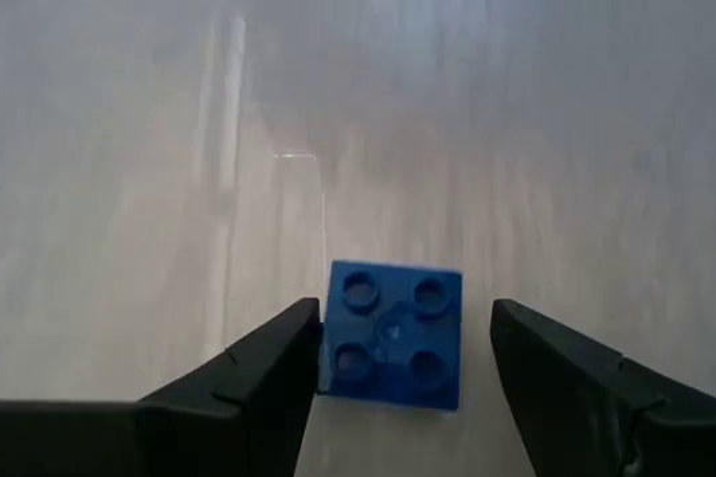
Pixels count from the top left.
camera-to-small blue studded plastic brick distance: 9.5 cm.
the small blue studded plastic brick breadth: 3.0 cm.
